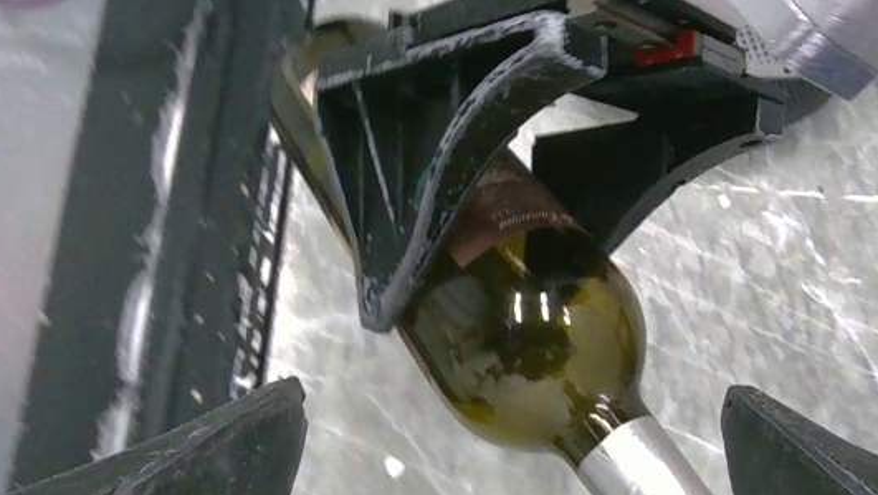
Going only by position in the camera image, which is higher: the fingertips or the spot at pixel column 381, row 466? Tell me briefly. The fingertips are higher in the camera image.
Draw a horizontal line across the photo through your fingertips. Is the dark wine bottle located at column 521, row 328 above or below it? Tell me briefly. The dark wine bottle located at column 521, row 328 appears above the fingertips in the photo.
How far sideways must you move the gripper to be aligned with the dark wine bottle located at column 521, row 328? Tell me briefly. It comes to 0.1 centimetres right.
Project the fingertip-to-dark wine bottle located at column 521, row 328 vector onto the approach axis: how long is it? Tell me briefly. It's 5.2 centimetres.
